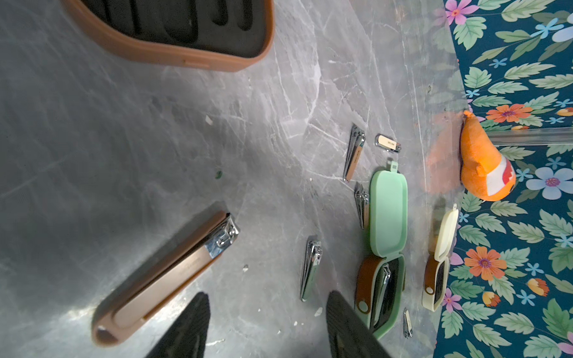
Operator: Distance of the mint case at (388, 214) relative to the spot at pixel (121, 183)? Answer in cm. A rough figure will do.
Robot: 31 cm
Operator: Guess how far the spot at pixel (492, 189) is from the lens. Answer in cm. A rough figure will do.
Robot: 58 cm
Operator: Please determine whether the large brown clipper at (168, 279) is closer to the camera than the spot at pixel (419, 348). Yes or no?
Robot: Yes
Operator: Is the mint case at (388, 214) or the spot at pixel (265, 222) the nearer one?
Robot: The spot at pixel (265, 222)
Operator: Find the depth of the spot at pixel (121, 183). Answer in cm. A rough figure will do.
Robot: 10 cm
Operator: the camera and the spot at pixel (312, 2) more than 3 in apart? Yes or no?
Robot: Yes
